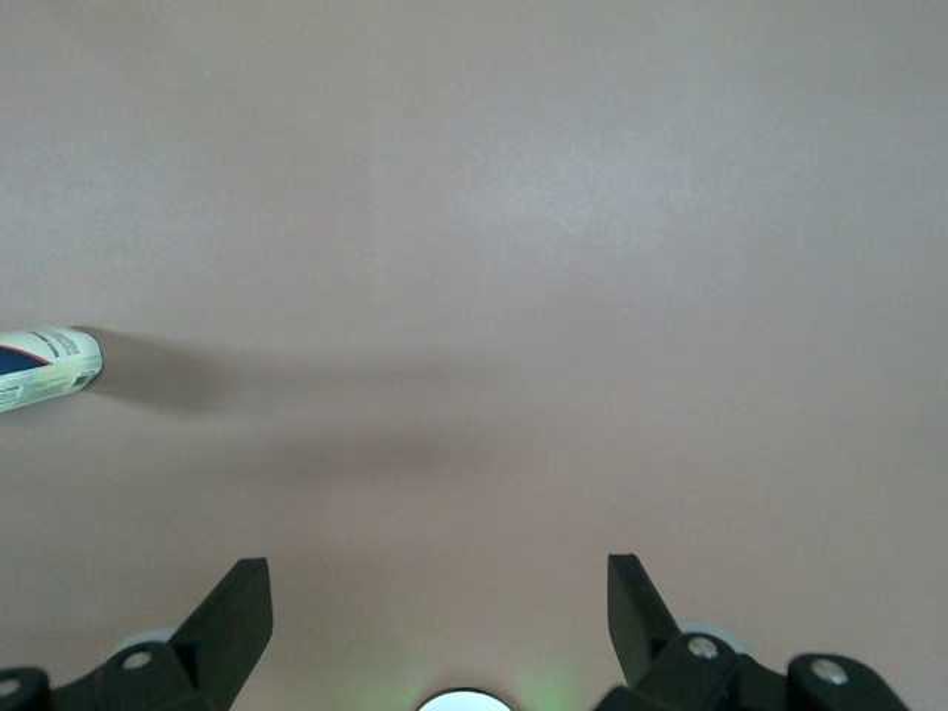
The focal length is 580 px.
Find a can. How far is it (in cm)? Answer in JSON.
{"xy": [48, 362], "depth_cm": 55.7}
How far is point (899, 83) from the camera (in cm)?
57.2
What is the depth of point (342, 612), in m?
0.684
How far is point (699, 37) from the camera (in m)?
0.571
